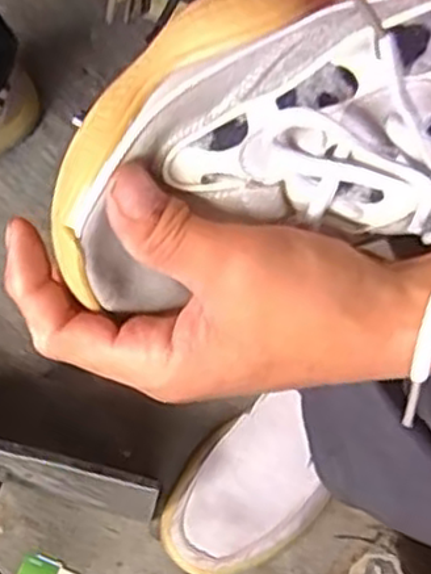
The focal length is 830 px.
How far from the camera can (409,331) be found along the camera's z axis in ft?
0.948

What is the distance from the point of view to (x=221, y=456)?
0.609 meters

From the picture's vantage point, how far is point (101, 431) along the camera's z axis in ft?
2.175

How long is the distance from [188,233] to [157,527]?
39.7 centimetres

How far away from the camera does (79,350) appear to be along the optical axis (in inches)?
11.91

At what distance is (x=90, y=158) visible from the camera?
11.59 inches

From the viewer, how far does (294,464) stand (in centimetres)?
59.8

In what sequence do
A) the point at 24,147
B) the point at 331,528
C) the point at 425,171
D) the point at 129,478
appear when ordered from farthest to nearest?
the point at 24,147 → the point at 331,528 → the point at 129,478 → the point at 425,171

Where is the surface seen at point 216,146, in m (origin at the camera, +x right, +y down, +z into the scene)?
(0.000, -0.047, 0.294)

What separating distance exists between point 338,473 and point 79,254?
335 millimetres

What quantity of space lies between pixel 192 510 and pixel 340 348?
0.349m

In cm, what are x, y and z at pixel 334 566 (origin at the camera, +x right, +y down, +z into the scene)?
(9.2, 21.7, 63.9)

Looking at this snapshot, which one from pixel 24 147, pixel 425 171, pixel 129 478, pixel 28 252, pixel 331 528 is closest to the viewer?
pixel 425 171

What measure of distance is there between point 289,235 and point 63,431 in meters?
0.423

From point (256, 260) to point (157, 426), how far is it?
1.340 feet

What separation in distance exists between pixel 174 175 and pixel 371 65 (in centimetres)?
7.4

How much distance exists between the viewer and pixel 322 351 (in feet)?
0.945

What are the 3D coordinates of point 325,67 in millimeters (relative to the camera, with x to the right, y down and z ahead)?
(34, -70, 282)

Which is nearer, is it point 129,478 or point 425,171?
point 425,171

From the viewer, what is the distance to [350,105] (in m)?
0.278

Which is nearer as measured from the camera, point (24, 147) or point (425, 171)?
point (425, 171)

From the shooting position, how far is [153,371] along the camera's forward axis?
0.976ft

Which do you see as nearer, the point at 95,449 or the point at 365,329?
the point at 365,329
